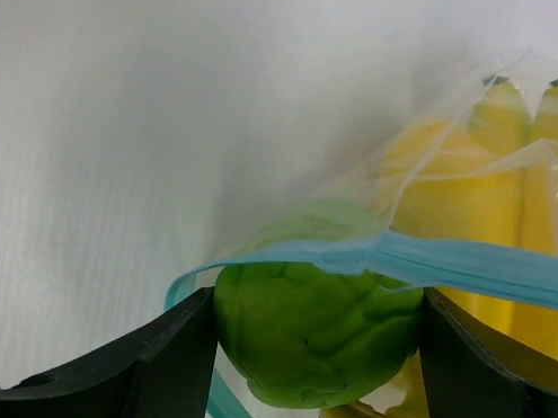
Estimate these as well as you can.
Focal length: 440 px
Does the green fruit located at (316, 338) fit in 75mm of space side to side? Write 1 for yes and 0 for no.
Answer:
1
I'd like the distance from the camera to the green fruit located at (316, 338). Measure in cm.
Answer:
11.5cm
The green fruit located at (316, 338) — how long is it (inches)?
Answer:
2.2in
